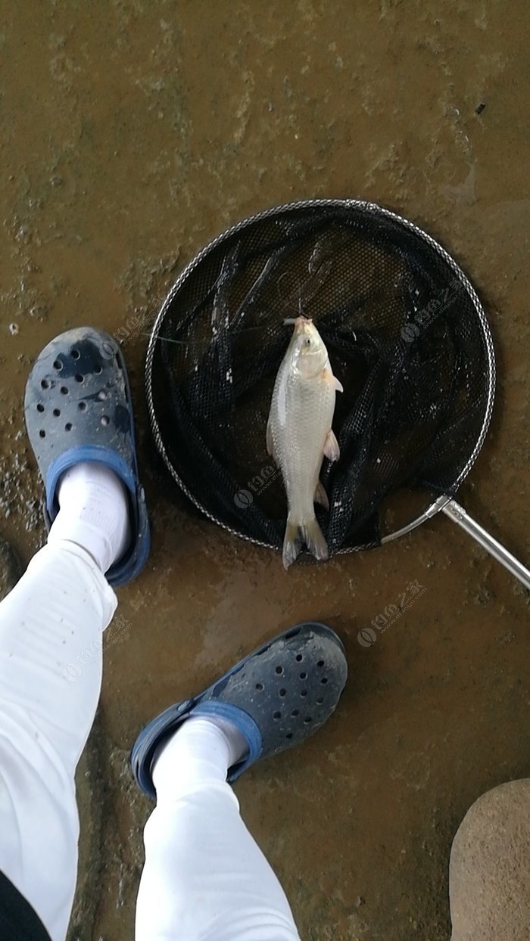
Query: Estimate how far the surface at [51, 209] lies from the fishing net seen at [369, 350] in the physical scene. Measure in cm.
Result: 39.3
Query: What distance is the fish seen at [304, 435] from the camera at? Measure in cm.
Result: 88.0
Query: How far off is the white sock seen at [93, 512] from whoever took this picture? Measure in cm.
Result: 88.8
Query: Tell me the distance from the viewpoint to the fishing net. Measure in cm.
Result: 91.6
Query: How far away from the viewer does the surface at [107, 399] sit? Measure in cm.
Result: 94.1
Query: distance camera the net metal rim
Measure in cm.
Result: 91.3
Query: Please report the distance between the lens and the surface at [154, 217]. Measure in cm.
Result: 96.2
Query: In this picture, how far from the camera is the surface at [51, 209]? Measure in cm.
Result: 96.9
